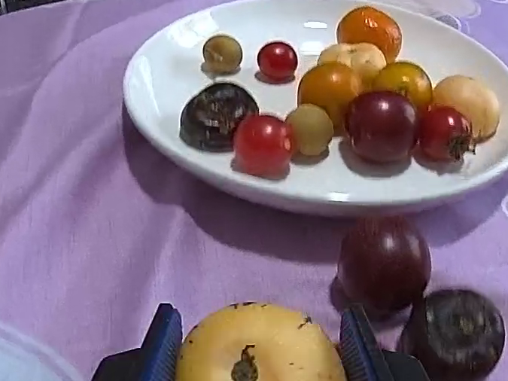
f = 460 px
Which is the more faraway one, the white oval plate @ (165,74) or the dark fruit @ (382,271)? The white oval plate.
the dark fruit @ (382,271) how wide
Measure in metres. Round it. 0.04m.
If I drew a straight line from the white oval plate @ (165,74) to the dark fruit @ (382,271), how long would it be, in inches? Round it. 8in.
